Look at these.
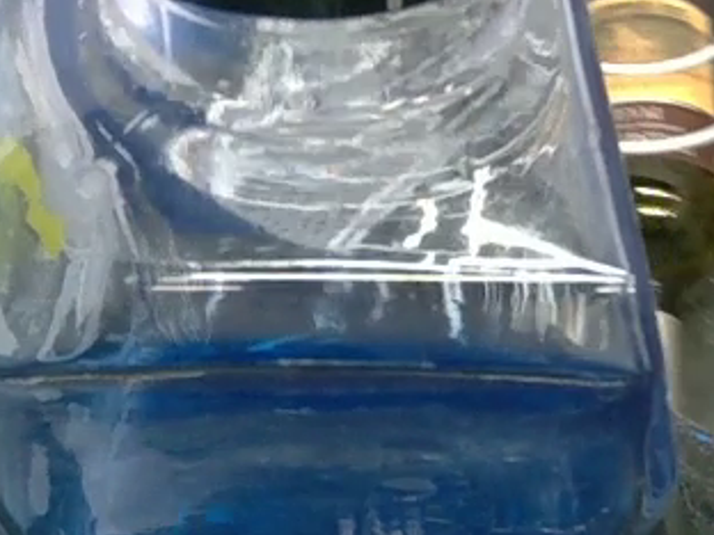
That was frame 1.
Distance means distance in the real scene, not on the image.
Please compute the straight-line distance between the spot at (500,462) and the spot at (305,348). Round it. Approximately 2 centimeters.
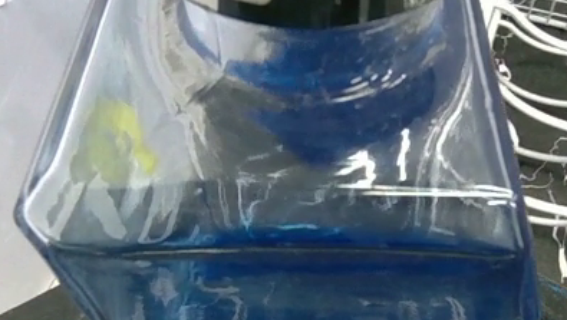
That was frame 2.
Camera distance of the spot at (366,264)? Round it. Approximately 7 centimeters.
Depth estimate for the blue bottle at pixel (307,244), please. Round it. Approximately 6 centimeters.
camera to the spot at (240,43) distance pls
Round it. Approximately 7 centimeters.
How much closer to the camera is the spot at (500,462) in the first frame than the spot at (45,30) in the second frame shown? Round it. 27 centimeters.
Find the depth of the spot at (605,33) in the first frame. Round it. Approximately 41 centimeters.
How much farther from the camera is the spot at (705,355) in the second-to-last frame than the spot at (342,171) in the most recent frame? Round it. 35 centimeters.
